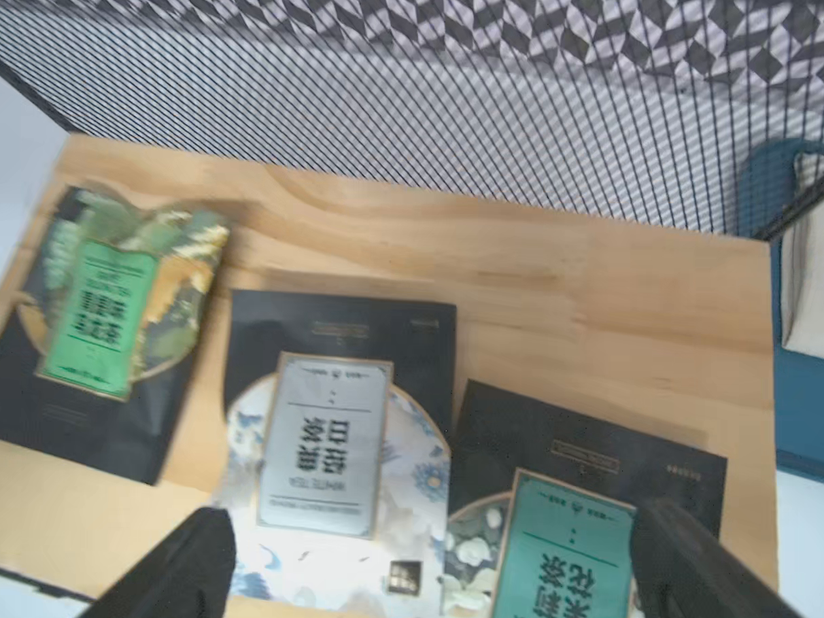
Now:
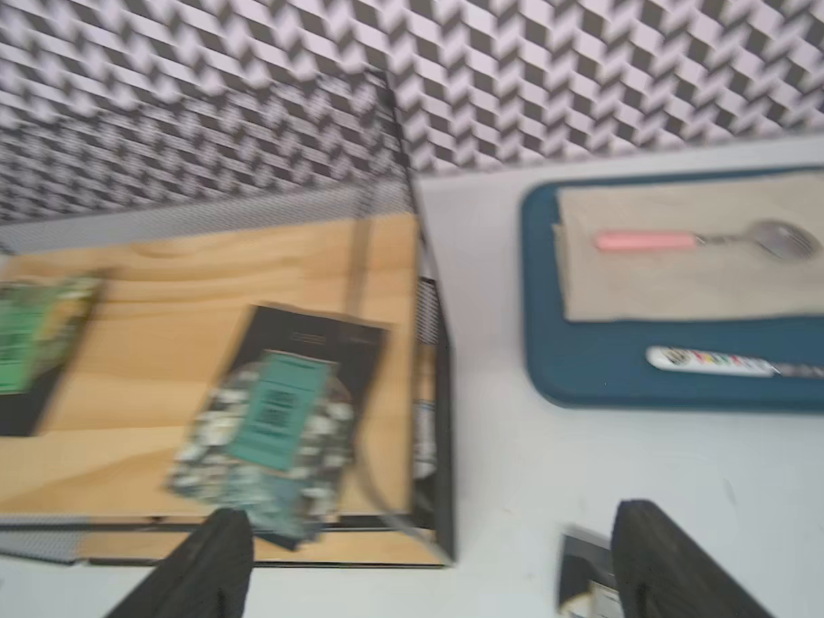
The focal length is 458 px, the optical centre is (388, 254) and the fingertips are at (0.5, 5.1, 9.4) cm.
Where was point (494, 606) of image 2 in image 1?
out of view
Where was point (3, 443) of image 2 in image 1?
[110, 485]
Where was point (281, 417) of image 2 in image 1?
[575, 612]
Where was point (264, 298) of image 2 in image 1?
[509, 345]
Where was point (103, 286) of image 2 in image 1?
[232, 240]
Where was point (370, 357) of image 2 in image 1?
[707, 508]
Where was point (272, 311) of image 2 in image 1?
[515, 398]
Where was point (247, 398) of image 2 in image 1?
[496, 559]
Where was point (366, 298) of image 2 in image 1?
[690, 394]
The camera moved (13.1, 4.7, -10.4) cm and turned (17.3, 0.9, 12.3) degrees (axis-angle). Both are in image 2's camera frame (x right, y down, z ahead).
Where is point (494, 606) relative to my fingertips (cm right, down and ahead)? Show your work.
In image 1: out of view, so can't triangulate
Depth by eye ≈ 29.5 cm
Right of the camera ≈ 6.8 cm
Down from the camera ≈ 21.2 cm
From the fingertips = (right, down, depth) - fingertips = (6.8, 21.2, 29.5) - (0.5, 5.1, 9.4) = (6.3, 16.1, 20.1) cm
Between the fingers? no
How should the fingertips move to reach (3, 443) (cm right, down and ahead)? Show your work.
In image 1: (110, 485)
Lens distortion: small
With the camera's turn undone = (110, 485) rotated by (-17.3, -0.9, -12.3) degrees = (112, 780)
Shift in y = 780 - 443 = 337 px
Pixels from centre = 780 - 254 = 526 px
Depth = (focal length * move down - pixels from centre * move ahead) / shift = (458 * 4.7 - 526 * (-10.4)) / 337 = (2152.6 - (-5470.4)) / 337 = 7623 / 337 = 22.6 cm
Right of the camera ≈ -19.2 cm
Down from the camera ≈ 8.7 cm
From the fingertips = (right, down, depth) - fingertips = (-19.2, 8.7, 22.6) - (0.5, 5.1, 9.4) = (-19.7, 3.6, 13.2) cm
Between the fingers? no
